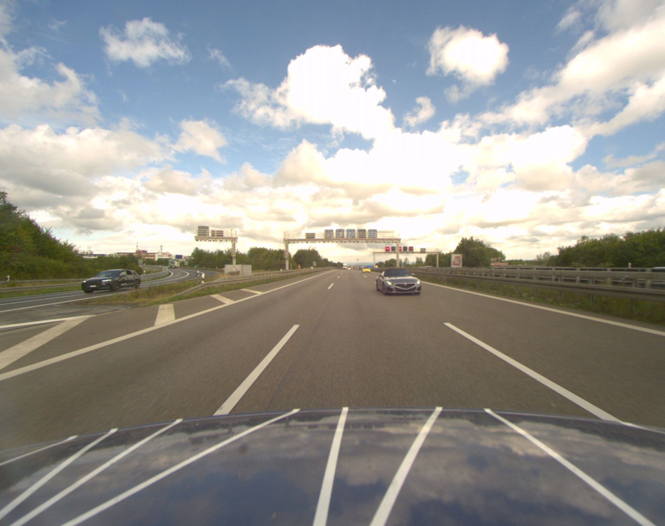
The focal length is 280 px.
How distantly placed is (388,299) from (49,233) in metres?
80.9

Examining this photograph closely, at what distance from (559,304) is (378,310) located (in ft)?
21.9

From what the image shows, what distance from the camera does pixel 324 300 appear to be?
43.5ft

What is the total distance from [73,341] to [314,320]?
240 inches

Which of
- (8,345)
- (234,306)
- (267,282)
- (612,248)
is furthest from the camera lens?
(612,248)

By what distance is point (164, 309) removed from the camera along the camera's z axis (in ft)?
40.8

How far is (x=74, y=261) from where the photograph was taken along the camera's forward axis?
6640 centimetres

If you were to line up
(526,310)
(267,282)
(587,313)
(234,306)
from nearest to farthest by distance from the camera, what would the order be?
(587,313), (526,310), (234,306), (267,282)

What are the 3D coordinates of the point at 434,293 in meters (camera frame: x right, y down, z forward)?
(5.62, 1.68, 14.78)

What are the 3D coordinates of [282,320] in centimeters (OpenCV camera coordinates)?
(-153, 181, 868)

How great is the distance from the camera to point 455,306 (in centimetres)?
1048

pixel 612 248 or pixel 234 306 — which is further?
pixel 612 248

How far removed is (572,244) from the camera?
74.3m

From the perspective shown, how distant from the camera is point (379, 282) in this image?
650 inches

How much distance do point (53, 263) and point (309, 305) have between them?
6612 cm

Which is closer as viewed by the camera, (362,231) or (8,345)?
(8,345)

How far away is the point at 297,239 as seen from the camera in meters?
48.4

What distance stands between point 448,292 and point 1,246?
68532 millimetres

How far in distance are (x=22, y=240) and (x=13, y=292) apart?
4717 cm

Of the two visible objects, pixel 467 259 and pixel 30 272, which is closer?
pixel 30 272

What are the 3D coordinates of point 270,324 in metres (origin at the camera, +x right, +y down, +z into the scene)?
(-1.82, 1.83, 8.24)

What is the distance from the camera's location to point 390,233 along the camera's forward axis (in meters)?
47.4

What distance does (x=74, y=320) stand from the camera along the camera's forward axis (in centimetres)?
1034
